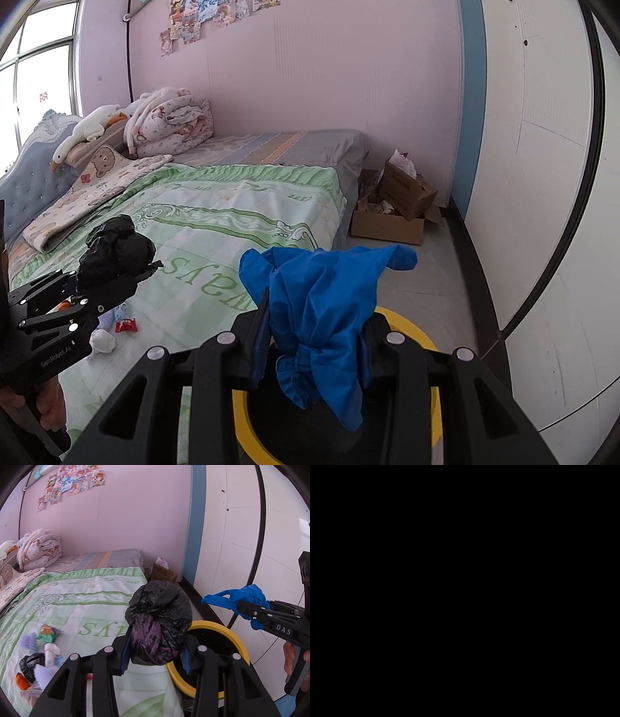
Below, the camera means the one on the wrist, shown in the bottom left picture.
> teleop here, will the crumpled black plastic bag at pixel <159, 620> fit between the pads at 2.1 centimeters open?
no
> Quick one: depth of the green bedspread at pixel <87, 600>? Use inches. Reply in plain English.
The distance from the camera to the green bedspread at pixel <87, 600> is 17.0 inches.
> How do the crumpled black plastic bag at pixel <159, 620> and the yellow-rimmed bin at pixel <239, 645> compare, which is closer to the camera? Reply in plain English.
When the crumpled black plastic bag at pixel <159, 620> and the yellow-rimmed bin at pixel <239, 645> are compared by distance to the camera, the closer is the crumpled black plastic bag.
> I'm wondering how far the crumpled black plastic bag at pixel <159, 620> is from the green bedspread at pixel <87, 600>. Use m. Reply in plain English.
The green bedspread at pixel <87, 600> and the crumpled black plastic bag at pixel <159, 620> are 0.445 meters apart.
